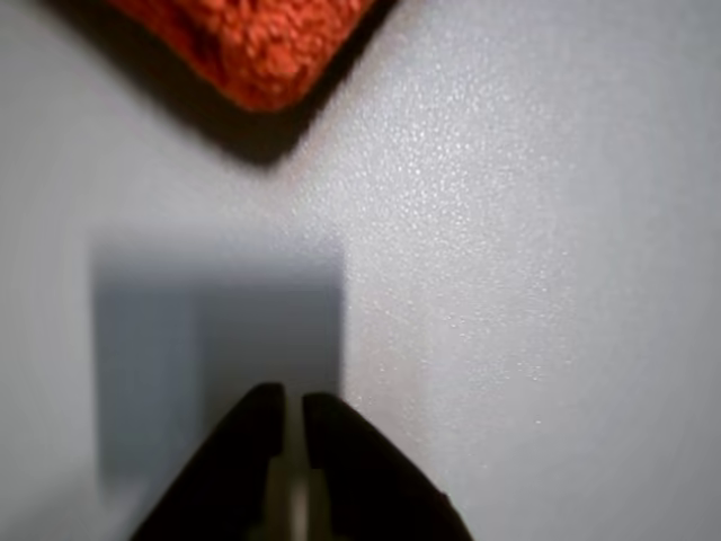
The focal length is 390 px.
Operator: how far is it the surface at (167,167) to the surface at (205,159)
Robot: 0.008 m
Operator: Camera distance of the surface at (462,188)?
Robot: 0.081 m
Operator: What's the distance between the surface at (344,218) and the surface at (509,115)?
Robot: 0.039 m
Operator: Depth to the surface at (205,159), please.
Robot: 0.082 m
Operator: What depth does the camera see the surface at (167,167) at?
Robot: 0.082 m
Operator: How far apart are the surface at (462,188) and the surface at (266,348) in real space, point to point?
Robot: 0.054 m
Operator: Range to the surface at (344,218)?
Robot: 0.082 m
